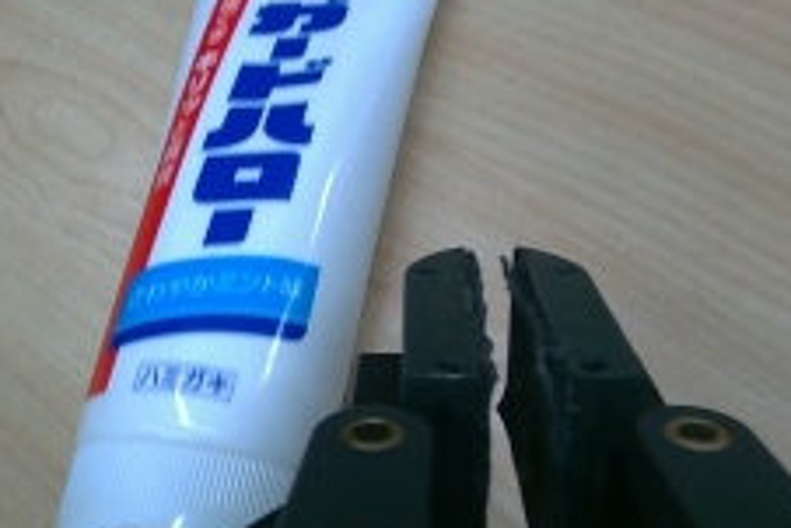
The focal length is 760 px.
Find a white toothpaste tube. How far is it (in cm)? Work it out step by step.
Pixel: (229, 340)
Opposite edges: (139, 230), (367, 287)
Size in pixels = √((367 - 139)² + (287 - 230)²) = 235 px
Real size ≈ 4.2 cm
Distance = focal length · real size / size in pixels = 760 · 4.2 / 235 = 13.6 cm
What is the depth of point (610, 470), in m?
0.075
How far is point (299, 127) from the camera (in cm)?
14.2
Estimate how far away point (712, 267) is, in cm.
15.8
